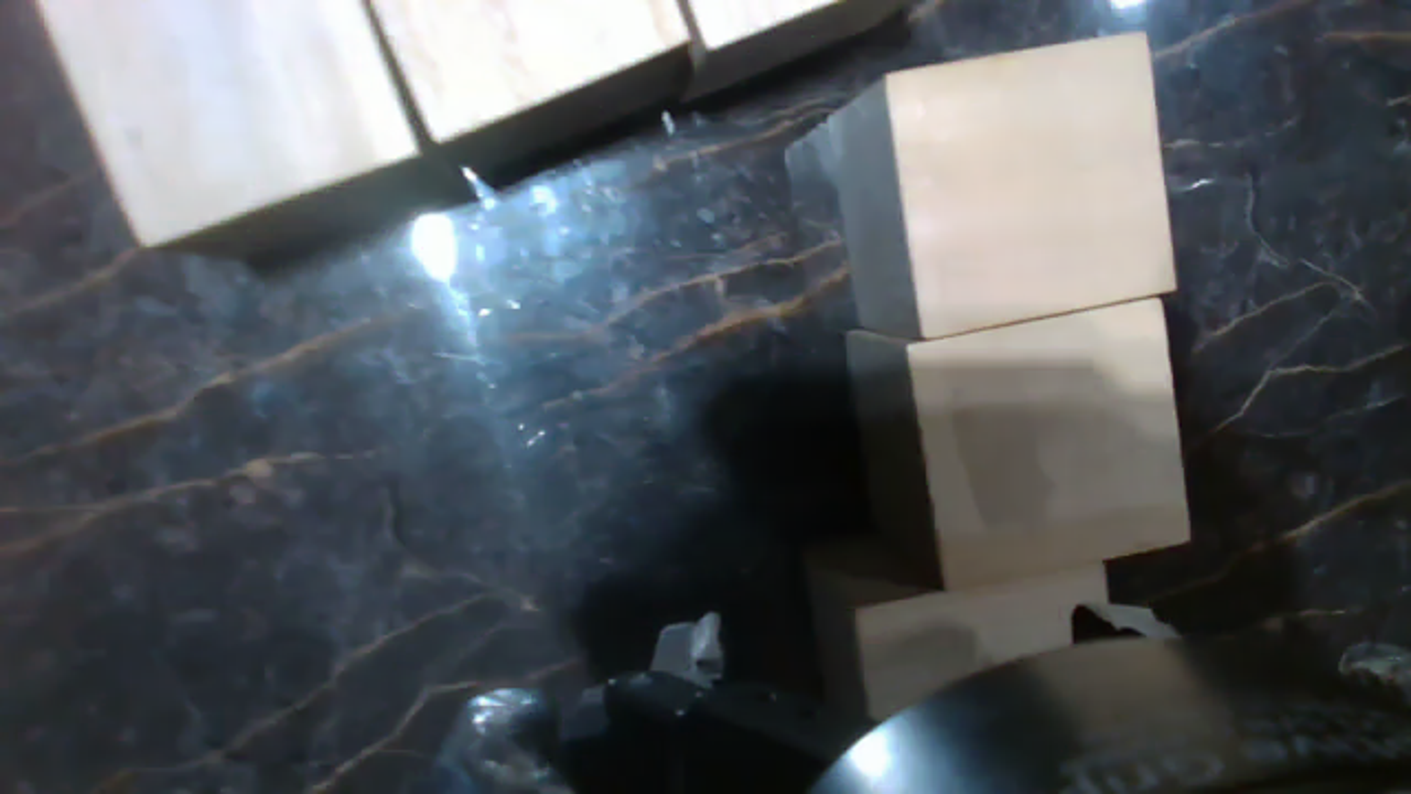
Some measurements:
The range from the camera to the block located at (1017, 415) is 8.9 inches.
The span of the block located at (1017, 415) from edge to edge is 3.0 inches.
